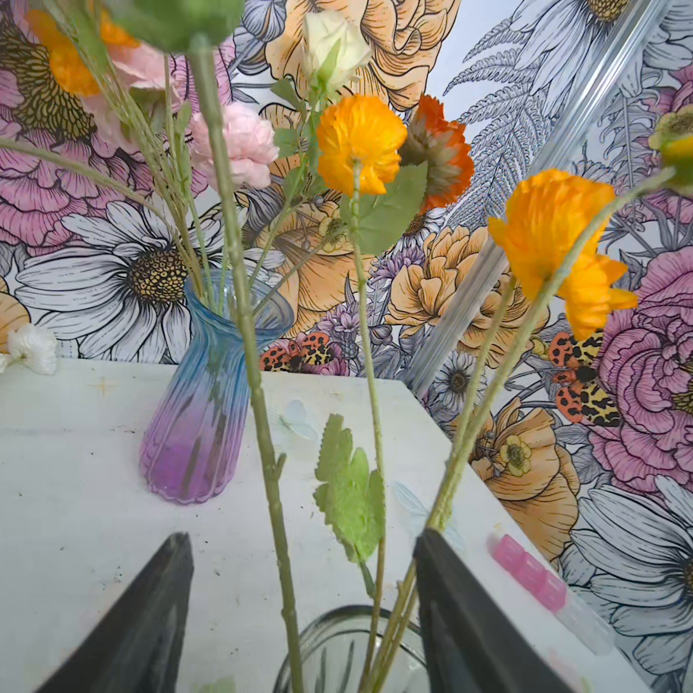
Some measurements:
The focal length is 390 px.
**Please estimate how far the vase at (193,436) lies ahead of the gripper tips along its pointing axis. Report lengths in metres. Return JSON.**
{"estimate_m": 0.239}

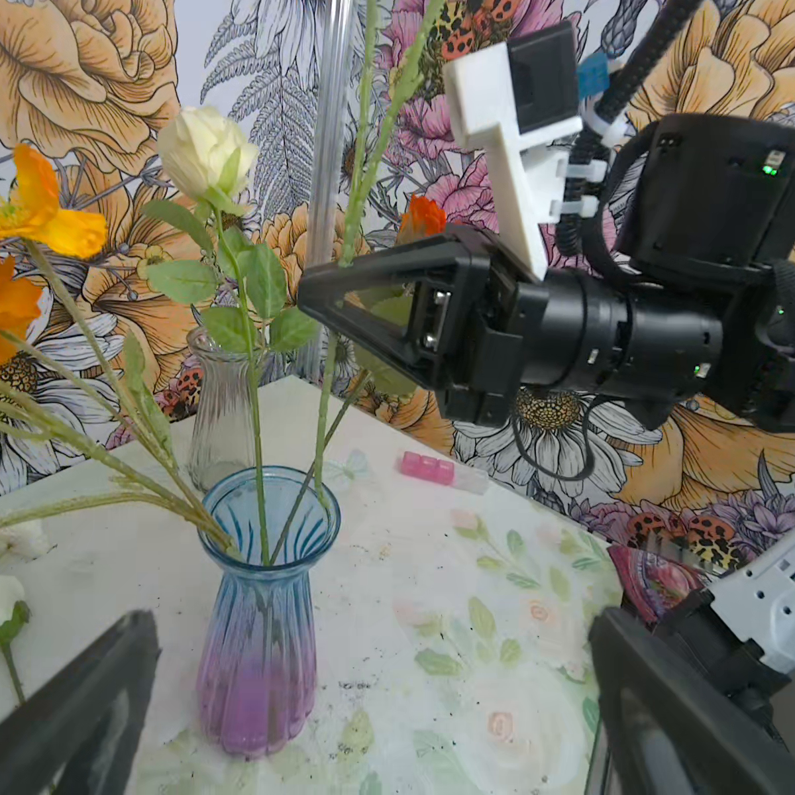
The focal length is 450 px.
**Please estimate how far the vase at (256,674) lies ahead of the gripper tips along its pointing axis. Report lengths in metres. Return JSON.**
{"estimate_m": 0.149}

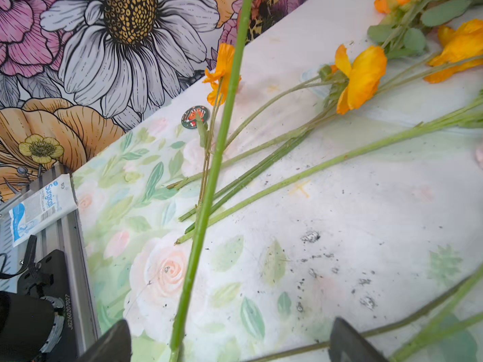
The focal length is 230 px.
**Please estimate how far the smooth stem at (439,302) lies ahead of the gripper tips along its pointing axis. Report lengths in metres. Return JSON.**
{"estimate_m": 0.064}

